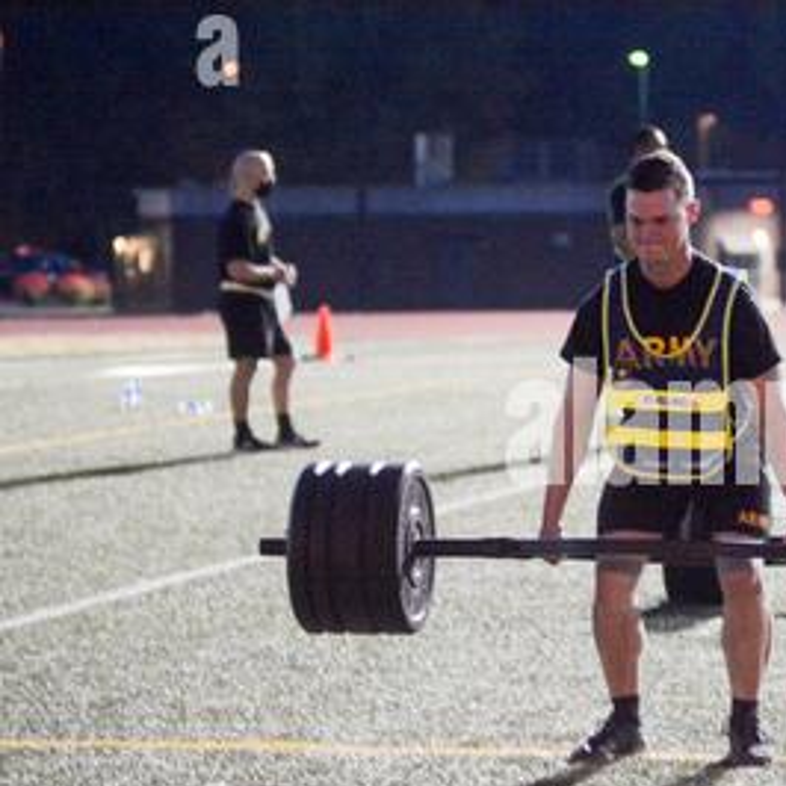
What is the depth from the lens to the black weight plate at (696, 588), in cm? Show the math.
Edge pixels: (663, 585), (720, 585)
Real size across the line of sight ≈ 21.7 cm
Size in pixels = 720 - 663 = 57 px
Focal length ≈ 3790 px
Distance from the camera = focal length × real size / size in pixels = 3790 × 21.7 / 57 = 1442.9 cm
